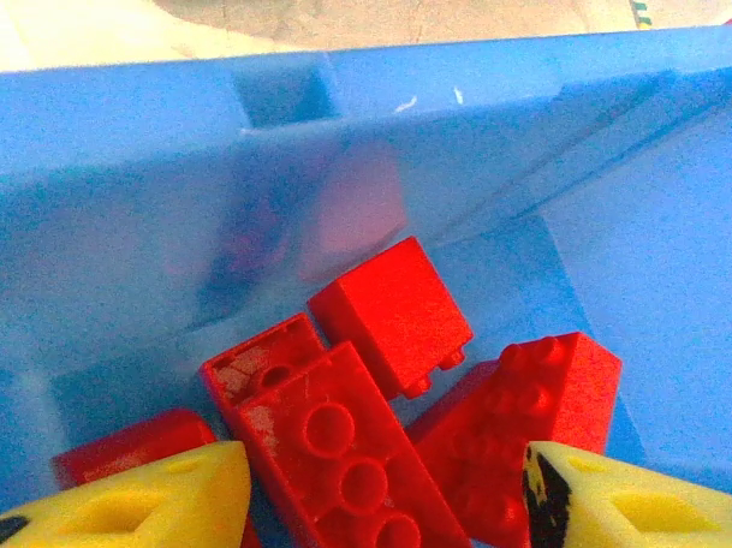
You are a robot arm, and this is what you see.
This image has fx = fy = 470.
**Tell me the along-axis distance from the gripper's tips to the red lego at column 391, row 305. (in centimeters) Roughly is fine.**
Approximately 6 centimeters.

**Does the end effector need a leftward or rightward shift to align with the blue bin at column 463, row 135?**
That's right.

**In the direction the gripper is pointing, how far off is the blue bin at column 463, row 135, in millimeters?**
19 millimeters more.

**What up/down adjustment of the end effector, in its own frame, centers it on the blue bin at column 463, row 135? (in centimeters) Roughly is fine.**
It's 6 centimeters up in the gripper's frame.

